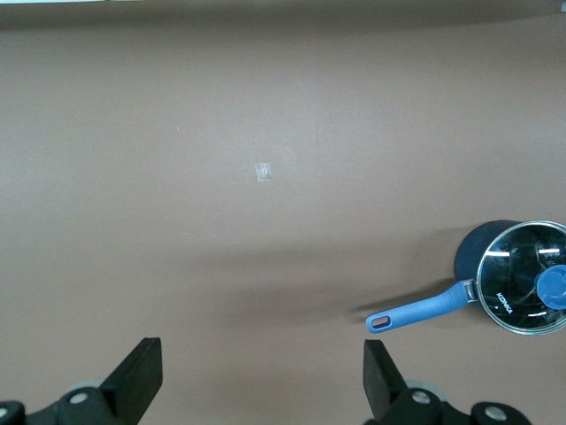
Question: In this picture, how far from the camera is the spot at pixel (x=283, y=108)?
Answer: roughly 22.2 in

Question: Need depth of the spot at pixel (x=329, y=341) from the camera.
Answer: roughly 23.4 in

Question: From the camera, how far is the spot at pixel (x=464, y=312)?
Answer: roughly 23.1 in

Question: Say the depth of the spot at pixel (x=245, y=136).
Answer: roughly 22.3 in

